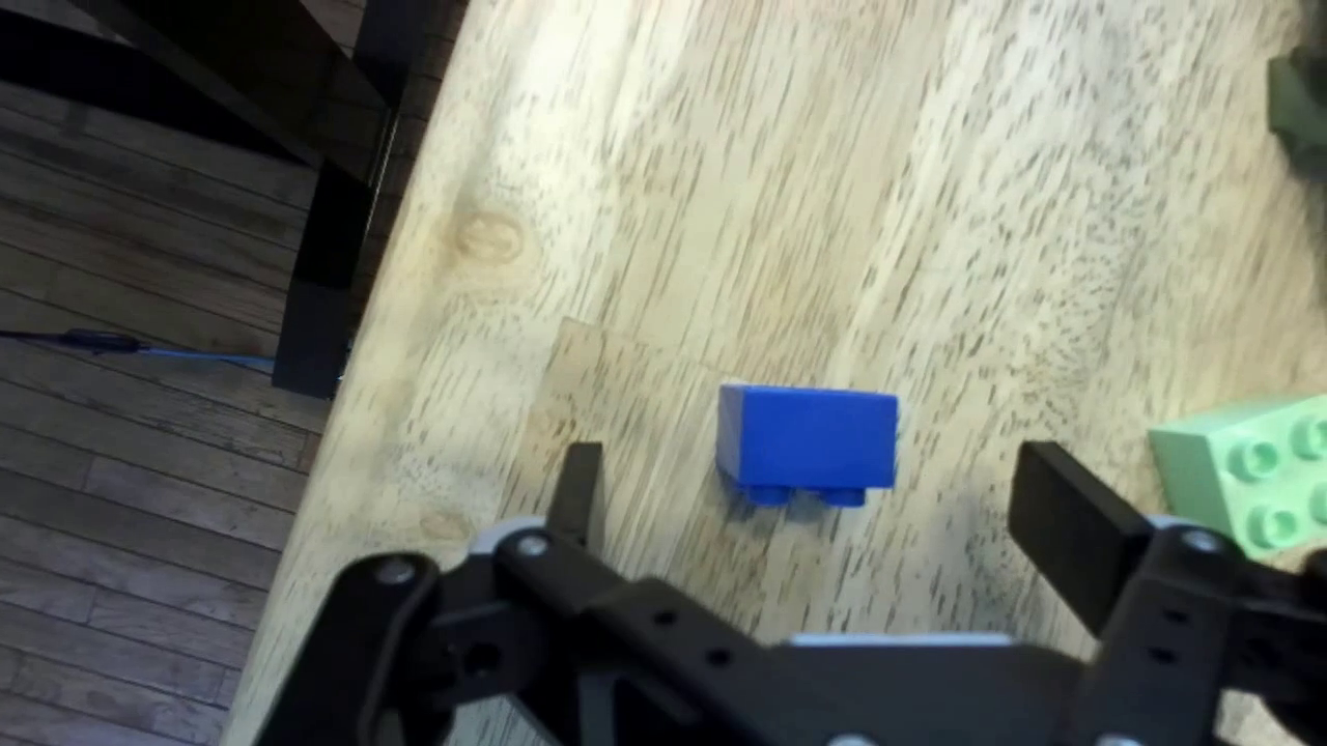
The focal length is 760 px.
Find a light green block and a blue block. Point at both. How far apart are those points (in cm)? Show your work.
Light green block: pixel (1260, 470), depth: about 16.7 cm
Blue block: pixel (817, 441), depth: about 15.1 cm
Offset across the image: about 10.1 cm
Depth offset = 16.7 - 15.1 = 1.6 cm
Total distance = sqrt(offset across the image^2 + depth offset^2) = sqrt(10.1^2 + 1.6^2) = 10.2 cm
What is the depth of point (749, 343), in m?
0.180
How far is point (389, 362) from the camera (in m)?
0.176
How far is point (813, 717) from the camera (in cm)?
7.3
